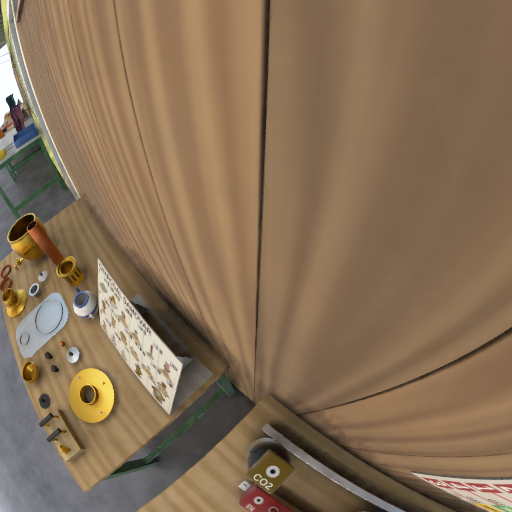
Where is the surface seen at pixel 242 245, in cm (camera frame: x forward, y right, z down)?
(19.8, -1.0, -0.8)

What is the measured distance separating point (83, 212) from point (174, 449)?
1387mm

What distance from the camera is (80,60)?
197 mm

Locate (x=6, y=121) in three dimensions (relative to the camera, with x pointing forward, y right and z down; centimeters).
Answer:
(276.8, -489.8, -264.0)

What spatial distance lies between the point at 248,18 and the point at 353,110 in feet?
0.194

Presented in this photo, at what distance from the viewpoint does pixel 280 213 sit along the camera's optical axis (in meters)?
0.142

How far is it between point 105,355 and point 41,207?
2.712 m

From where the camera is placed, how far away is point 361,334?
0.158 metres

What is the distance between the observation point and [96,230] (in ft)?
3.571

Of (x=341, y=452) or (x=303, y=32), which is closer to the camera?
(x=303, y=32)

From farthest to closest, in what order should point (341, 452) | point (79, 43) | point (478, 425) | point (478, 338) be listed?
point (341, 452) > point (79, 43) > point (478, 425) > point (478, 338)

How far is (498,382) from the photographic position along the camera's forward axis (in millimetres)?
86

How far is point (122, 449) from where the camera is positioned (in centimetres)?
54.8

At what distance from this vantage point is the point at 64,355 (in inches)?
28.04

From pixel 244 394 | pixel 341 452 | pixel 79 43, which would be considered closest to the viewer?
pixel 79 43

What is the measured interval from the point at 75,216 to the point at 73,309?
60.2cm

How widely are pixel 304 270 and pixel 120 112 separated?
0.233 metres

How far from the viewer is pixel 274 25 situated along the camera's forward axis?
70 mm

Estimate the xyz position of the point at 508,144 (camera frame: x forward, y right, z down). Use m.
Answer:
(0.043, 0.074, -0.033)

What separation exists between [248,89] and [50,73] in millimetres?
618

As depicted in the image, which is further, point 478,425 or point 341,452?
point 341,452

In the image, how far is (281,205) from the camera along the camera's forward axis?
138 mm

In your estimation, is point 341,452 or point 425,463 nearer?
point 425,463
